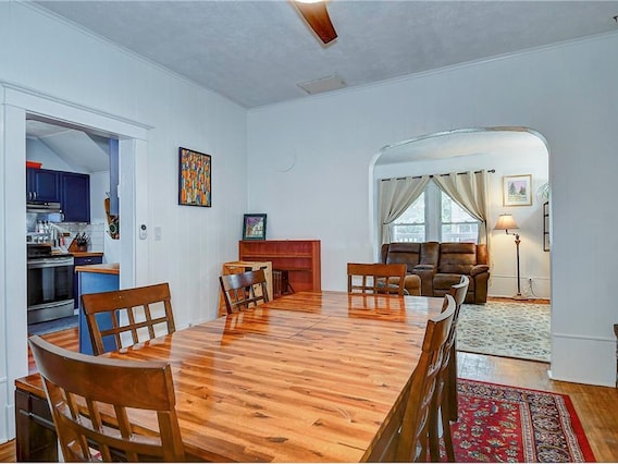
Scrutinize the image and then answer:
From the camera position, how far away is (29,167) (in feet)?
16.2

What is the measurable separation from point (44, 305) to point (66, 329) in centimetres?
50

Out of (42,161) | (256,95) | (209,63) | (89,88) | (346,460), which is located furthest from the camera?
(42,161)

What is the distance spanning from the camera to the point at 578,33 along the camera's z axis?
2.85 m

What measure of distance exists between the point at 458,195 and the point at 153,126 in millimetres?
5630

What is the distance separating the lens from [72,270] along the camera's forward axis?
481 centimetres

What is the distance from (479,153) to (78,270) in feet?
21.2

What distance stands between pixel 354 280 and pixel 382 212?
156 inches

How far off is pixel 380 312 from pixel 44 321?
4474 mm

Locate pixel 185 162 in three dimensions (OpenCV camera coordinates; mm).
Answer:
(-1173, -655, 3423)

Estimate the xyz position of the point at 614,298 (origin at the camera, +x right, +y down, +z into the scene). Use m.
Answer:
(2.32, 0.51, 2.88)

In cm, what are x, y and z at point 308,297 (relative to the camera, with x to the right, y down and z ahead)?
(-1, 44, 242)

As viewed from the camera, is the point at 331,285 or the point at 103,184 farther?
the point at 103,184

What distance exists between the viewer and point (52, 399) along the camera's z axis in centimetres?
79

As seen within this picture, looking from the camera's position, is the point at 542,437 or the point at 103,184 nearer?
the point at 542,437

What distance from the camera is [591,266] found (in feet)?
9.61

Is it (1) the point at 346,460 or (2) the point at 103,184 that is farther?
(2) the point at 103,184

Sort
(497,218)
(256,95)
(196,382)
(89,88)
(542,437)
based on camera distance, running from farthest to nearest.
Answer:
(497,218), (256,95), (89,88), (542,437), (196,382)

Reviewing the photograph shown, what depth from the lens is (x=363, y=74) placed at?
347 cm

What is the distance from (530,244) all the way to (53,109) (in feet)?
22.8

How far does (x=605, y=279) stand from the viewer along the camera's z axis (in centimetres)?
289

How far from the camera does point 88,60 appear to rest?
8.61ft

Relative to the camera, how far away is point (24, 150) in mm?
2243
